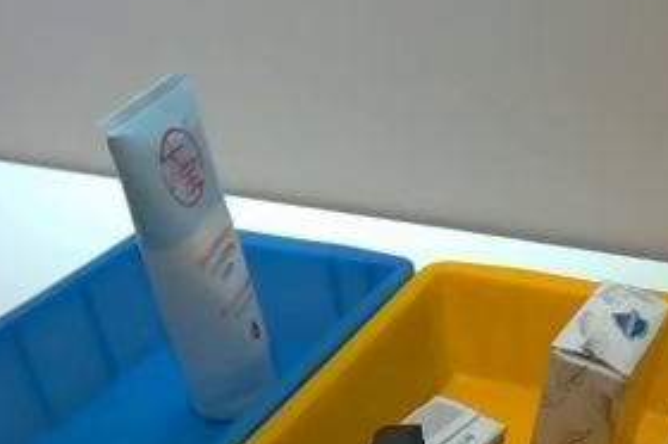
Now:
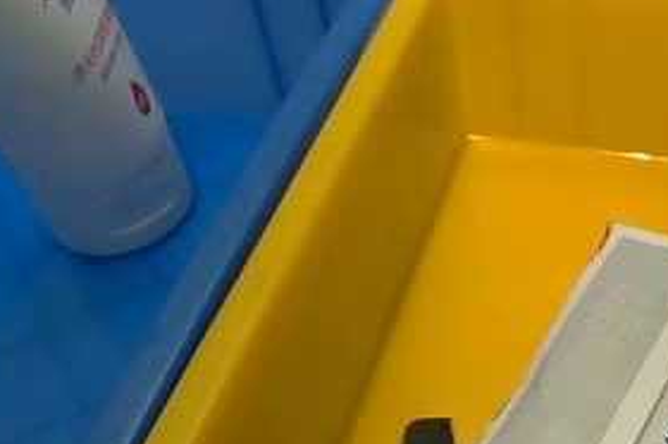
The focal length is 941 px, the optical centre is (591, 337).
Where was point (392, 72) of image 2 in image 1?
[389, 325]
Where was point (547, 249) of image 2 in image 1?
hidden
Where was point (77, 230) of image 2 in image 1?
[205, 400]
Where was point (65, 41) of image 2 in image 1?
[219, 295]
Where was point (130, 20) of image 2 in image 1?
[261, 288]
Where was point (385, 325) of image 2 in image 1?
out of view
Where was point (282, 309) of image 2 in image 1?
[291, 435]
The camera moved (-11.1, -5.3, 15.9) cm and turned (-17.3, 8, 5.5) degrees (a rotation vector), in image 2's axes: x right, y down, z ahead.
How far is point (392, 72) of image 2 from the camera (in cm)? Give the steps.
Same point in image 1: (389, 325)
Lens distortion: small
Corrected for the turn = (389, 325) rotated by (17.3, -8, -5.5) degrees = (217, 52)
Shift in x = 217 - 392 = -175 px
Pixels from centre = 217 - 591 = -374 px
Depth = (focal length * move right - pixels from centre * move ahead) / shift = (941 * (-11.1) - (-374) * 15.9) / (-175) = (-10445.1 - (-5946.6)) / (-175) = -4498.5 / (-175) = 25.7 cm
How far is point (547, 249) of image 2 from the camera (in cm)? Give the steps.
Same point in image 1: hidden, so can't triangulate
Depth by eye ≈ 29.8 cm
